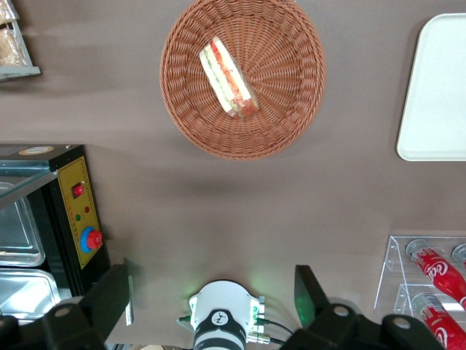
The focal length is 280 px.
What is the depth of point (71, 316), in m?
0.10
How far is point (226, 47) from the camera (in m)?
0.52
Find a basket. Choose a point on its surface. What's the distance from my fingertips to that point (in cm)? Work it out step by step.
Where the fingertips would meet: pixel (214, 269), depth ≈ 16.3 cm
Basket: pixel (269, 36), depth ≈ 51.3 cm
Ahead = object depth - fingertip depth = 51.3 - 16.3 = 35.0 cm
Right of the fingertips ≈ 7.6 cm
Down from the fingertips ≈ -31.3 cm
Total distance = √(ahead² + right² + down²) = √(35.0² + 7.6² + (-31.3)²) = 47.6 cm
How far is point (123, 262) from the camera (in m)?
0.74
